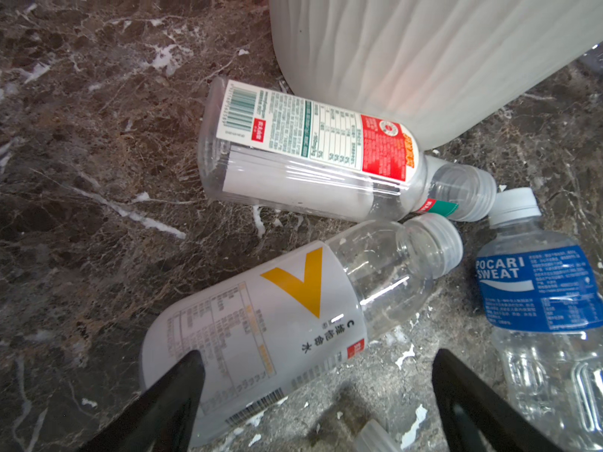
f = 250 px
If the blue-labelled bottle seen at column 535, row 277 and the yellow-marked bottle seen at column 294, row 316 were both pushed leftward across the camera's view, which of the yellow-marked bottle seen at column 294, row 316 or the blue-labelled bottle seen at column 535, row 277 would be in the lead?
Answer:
the yellow-marked bottle
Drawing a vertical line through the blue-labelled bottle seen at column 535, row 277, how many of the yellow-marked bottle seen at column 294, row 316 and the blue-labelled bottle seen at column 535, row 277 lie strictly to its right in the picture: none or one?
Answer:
none
